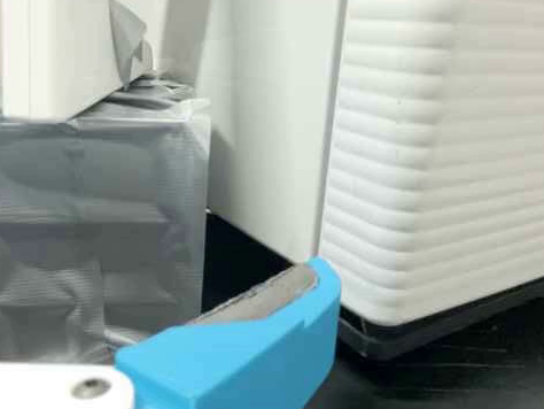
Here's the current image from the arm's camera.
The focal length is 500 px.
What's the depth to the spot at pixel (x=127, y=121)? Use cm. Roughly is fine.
18
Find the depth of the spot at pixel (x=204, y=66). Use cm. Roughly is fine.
26
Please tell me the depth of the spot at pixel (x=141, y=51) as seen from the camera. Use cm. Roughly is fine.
25
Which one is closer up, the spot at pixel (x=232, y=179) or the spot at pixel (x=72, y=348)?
spot at pixel (x=72, y=348)
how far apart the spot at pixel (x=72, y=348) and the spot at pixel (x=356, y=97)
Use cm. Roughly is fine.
15
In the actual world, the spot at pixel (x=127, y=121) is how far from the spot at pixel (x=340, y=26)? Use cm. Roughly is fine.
8
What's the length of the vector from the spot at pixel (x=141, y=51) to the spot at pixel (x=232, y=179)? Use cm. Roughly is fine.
8
